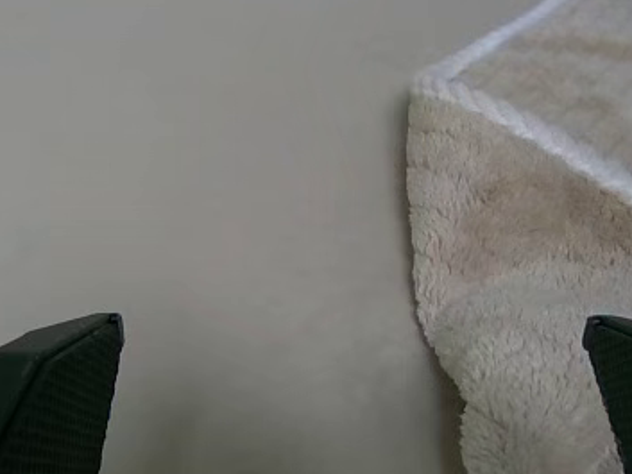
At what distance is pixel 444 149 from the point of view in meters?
0.247

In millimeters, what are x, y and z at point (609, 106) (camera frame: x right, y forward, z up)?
(118, 292, 52)

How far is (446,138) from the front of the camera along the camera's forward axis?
0.817ft

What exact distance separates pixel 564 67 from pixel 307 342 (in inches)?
7.16

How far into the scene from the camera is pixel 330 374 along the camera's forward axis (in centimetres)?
19.7

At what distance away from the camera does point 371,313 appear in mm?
213

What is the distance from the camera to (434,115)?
25.7 centimetres

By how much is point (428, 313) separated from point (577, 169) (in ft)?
0.236

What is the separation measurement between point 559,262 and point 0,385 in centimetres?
18.0

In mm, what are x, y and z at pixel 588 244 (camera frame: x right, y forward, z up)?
(83, 220, -3)

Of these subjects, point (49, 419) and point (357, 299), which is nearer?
point (49, 419)

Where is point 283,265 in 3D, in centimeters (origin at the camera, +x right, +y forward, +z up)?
(-1.0, 22.4, -0.9)

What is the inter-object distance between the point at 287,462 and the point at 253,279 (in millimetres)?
62

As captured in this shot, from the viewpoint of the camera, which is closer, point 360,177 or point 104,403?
point 104,403

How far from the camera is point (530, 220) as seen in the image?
22.7 centimetres

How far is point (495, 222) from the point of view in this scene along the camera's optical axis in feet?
0.747

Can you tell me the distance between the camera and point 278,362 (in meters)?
0.198

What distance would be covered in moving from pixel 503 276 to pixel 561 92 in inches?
4.45

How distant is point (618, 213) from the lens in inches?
8.83

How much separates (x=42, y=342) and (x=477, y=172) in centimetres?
18.1
